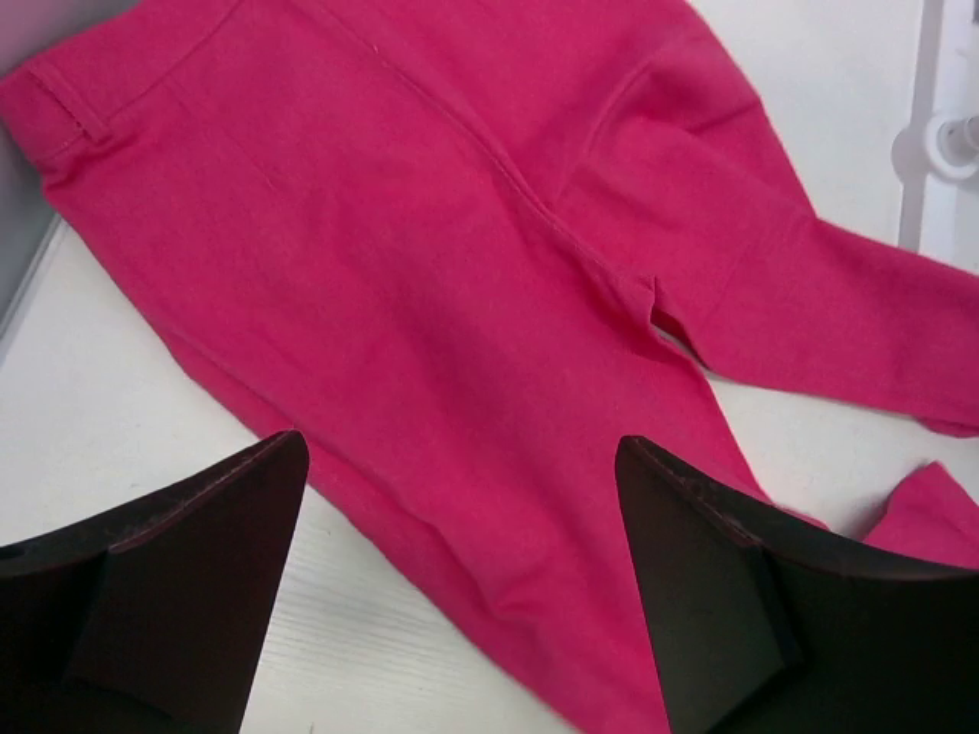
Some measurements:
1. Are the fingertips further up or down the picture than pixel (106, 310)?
Down
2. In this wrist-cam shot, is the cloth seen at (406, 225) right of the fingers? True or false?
False
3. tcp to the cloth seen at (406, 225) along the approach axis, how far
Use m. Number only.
0.224
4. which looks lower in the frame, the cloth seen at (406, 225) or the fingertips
The fingertips
